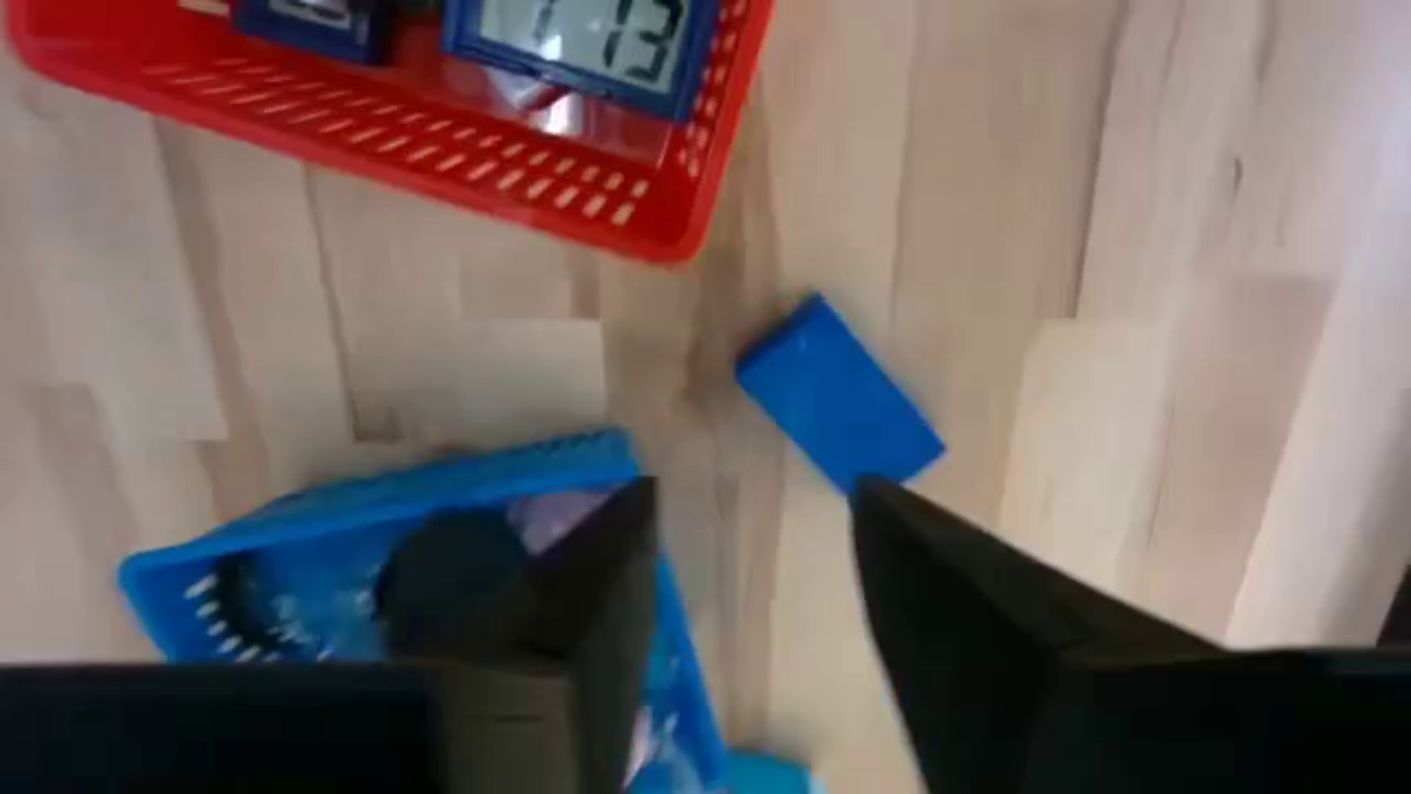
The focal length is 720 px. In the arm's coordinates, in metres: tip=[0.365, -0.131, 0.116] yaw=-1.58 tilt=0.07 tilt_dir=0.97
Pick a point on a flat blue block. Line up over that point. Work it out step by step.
Flat blue block: at (838, 402)
Where the gripper would land: (760, 326)
Error right in the picture ≈ 0.025 m
Error up in the picture ≈ -0.021 m
Picture right, in the arm's axes = (cos(yaw), sin(yaw)) = (cos(-1.58), sin(-1.58)) = (-0.009, -1.000)
Picture up, in the arm's axes = (-sin(yaw), cos(yaw)) = (1.000, -0.009)
Move = error right * picture right + error up * picture up = 0.025 * (-0.009, -1.000) + (-0.021) * (1.000, -0.009) = (-0.021, -0.025) m
Goal = tip + move = (0.365, -0.131) + (-0.021, -0.025) = (0.344, -0.156) m
Distance to move = sqrt((-0.021)^2 + (-0.025)^2) = 0.033 m
Lined up already (within 0.02 m)? 0.033 >= 0.02, so no
